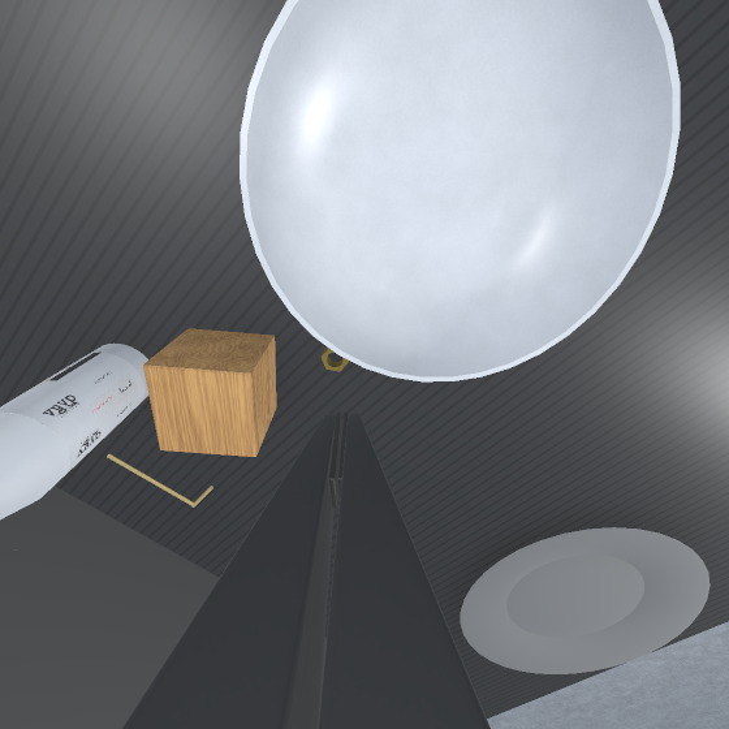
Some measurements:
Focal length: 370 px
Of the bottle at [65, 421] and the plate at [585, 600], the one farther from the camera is the plate.
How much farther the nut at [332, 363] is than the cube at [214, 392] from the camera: 0.050 m.
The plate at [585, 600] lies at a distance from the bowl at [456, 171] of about 0.405 m.
